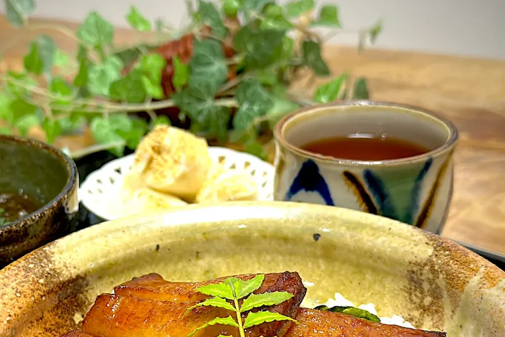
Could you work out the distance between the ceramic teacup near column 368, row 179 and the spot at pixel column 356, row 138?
2.4 inches

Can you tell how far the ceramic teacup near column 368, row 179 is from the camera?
15.4 inches

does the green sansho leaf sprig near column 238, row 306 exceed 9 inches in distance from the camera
yes

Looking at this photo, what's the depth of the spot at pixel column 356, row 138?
17.6 inches

